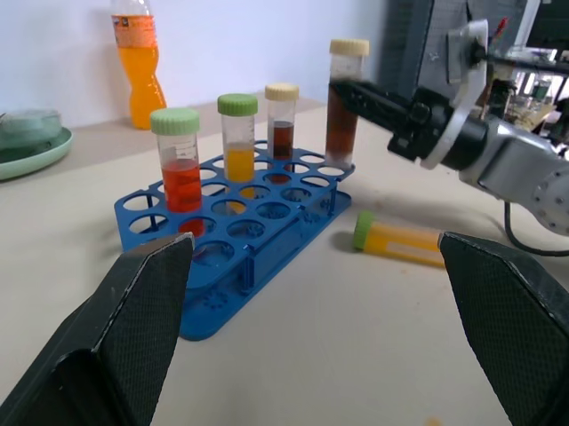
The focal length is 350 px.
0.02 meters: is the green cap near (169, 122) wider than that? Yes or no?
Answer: yes
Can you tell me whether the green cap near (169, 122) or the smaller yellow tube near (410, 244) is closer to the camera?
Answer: the green cap
